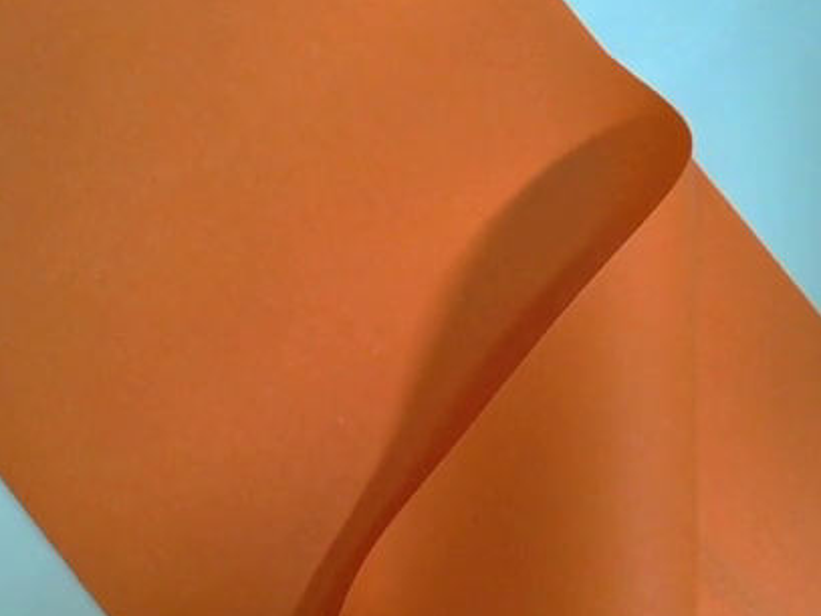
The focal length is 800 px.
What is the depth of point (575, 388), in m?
0.094
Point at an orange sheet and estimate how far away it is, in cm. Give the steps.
Position in the image: (335, 301)
Edges: (101, 602), (687, 152)
Span in pixels = √((687 − 101)² + (602 − 152)²) = 739 px
Real span ≈ 9.5 cm
Depth = focal length × real span ÷ span in pixels = 800 × 9.5 ÷ 739 = 10.3 cm
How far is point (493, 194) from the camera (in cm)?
10.4
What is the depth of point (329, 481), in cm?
9.8
